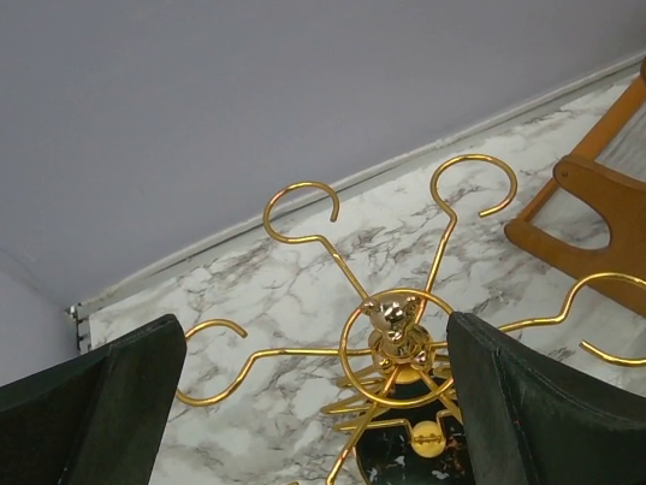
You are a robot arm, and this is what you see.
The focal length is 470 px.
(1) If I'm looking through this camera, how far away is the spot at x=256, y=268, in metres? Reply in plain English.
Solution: The spot at x=256, y=268 sits about 0.661 meters away.
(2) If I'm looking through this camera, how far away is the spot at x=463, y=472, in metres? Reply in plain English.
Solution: The spot at x=463, y=472 sits about 0.442 meters away.
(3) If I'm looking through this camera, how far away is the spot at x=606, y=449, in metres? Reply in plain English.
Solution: The spot at x=606, y=449 sits about 0.061 meters away.
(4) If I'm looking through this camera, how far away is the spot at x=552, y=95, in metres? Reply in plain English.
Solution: The spot at x=552, y=95 sits about 0.714 meters away.
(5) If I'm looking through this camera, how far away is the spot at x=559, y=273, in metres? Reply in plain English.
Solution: The spot at x=559, y=273 sits about 0.553 meters away.
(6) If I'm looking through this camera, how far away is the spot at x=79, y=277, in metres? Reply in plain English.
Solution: The spot at x=79, y=277 sits about 0.686 meters away.
